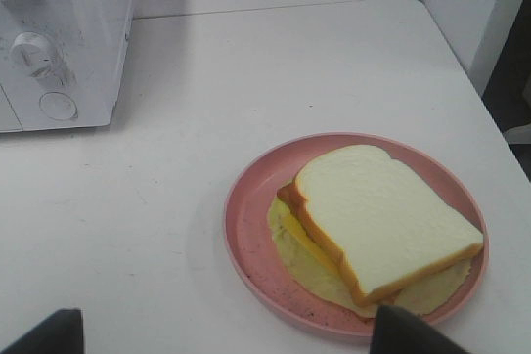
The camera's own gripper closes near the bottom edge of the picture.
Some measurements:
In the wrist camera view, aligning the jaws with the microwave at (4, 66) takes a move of 8 inches to the left and 2 inches up.
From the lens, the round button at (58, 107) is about 20 inches away.
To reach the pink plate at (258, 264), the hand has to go right.
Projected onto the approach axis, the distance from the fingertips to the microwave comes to 15 inches.
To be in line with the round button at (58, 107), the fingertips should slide 6 inches to the left.
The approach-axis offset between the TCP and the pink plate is 11 inches.
